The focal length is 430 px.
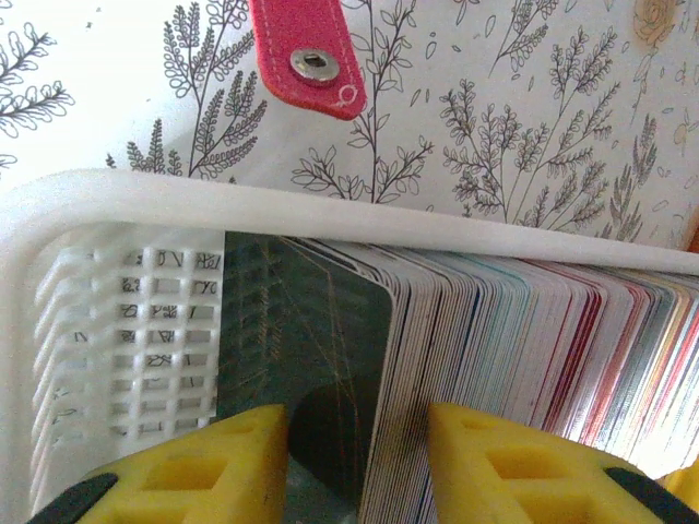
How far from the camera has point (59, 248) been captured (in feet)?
0.32

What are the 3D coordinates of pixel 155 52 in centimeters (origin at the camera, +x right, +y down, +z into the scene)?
(-4.4, -4.7, 9.5)

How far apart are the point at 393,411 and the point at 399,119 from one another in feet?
0.28

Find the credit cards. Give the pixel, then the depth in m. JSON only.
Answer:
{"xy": [524, 350], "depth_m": 0.100}

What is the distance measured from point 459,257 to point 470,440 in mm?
46

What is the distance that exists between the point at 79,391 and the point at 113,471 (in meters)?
0.06

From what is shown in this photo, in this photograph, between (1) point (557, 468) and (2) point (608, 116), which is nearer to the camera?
(1) point (557, 468)

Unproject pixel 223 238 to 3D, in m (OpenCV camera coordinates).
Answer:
(-0.034, -0.006, 0.112)

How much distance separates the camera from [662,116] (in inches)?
7.46

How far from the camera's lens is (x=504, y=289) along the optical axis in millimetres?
90

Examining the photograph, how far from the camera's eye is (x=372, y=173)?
131 millimetres

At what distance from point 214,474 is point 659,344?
137mm

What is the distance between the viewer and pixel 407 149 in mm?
134

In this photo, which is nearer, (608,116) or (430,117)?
(430,117)

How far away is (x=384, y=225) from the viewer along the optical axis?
86mm

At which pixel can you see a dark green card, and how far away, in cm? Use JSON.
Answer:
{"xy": [317, 328], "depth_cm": 8.6}

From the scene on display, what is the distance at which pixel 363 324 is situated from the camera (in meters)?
0.08

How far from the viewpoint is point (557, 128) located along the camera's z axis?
0.16 metres

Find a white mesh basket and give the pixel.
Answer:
(328, 206)

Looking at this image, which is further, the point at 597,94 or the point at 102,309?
the point at 597,94
